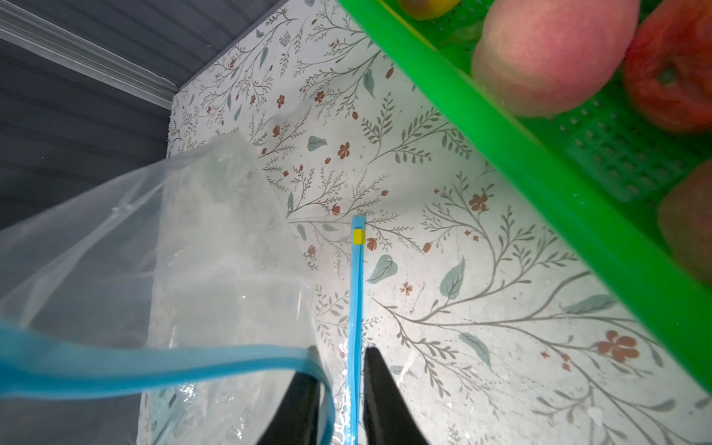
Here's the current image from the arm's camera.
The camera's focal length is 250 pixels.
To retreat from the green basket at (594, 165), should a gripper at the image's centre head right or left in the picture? Left
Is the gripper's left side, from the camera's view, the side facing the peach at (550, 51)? No
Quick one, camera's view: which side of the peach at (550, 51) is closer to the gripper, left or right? Left
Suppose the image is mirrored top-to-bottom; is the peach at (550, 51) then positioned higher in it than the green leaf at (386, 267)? No
